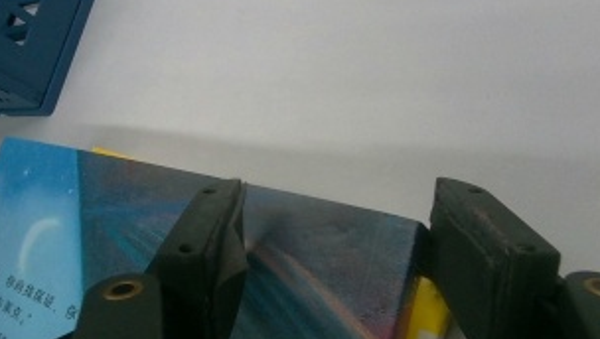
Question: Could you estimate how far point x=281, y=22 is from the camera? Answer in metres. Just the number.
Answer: 0.178

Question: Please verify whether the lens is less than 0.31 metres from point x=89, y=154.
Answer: Yes.

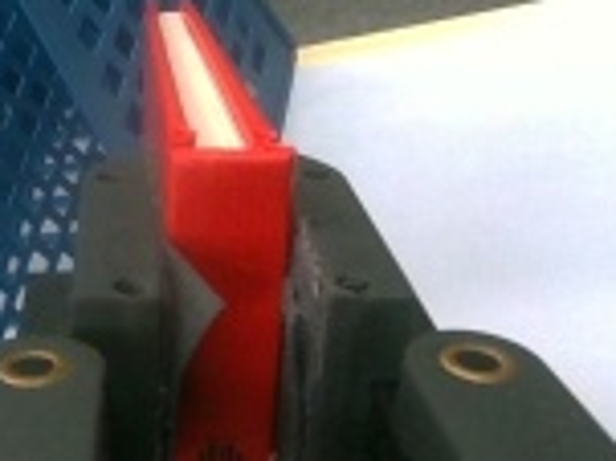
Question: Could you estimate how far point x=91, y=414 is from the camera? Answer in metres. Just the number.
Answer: 0.065

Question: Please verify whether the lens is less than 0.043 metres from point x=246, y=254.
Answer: No.

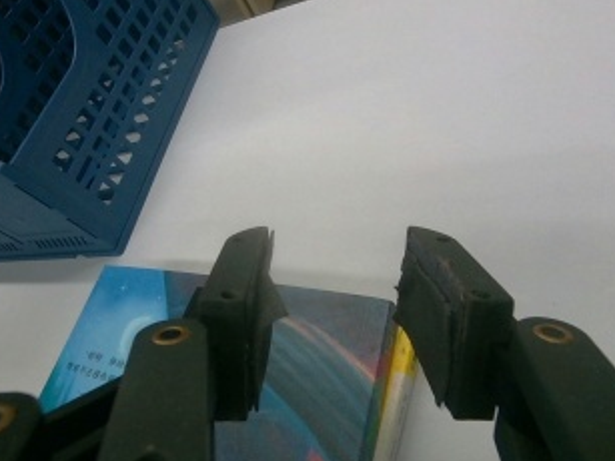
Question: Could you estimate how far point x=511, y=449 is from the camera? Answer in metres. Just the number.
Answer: 0.067

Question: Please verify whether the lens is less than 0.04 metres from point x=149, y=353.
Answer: No.

